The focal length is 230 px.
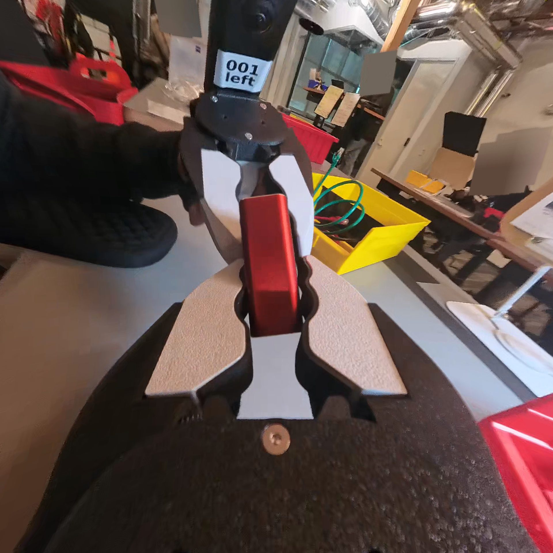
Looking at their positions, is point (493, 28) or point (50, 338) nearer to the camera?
point (50, 338)

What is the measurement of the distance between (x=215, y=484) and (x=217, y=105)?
220mm

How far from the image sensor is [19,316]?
0.181 metres

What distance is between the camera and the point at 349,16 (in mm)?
4315

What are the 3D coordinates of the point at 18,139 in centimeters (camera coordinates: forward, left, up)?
(23.9, 26.5, 14.1)

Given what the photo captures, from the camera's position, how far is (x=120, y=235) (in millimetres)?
263

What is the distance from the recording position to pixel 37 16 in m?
2.571

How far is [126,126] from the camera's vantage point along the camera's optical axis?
0.810ft

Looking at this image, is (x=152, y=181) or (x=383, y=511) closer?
(x=383, y=511)

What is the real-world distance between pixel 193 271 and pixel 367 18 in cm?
638.7

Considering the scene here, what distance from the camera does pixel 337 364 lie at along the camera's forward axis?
6.9 cm

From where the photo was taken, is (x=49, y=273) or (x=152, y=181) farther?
(x=152, y=181)

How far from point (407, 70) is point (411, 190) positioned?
16.218 ft

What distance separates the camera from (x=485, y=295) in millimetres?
1651

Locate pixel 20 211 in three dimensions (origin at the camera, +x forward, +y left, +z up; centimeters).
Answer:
(24.1, 26.6, 6.7)

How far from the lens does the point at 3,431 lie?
0.132m

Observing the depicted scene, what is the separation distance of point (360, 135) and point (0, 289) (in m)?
3.948
